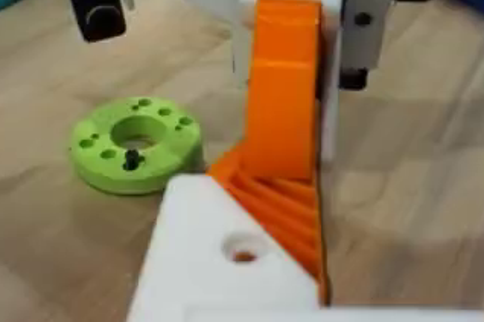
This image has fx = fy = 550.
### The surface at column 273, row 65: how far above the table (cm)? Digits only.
20.8

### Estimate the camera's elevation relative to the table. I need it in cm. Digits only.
28.3

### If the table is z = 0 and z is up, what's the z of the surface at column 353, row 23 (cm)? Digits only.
17.4

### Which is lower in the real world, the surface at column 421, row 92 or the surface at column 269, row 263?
surface at column 421, row 92

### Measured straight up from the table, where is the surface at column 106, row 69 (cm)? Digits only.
0.0

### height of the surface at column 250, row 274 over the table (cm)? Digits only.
21.2

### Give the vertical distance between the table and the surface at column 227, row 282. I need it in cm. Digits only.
21.2

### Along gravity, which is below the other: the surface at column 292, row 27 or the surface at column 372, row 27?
surface at column 372, row 27

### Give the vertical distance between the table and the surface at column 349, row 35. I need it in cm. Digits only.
16.9

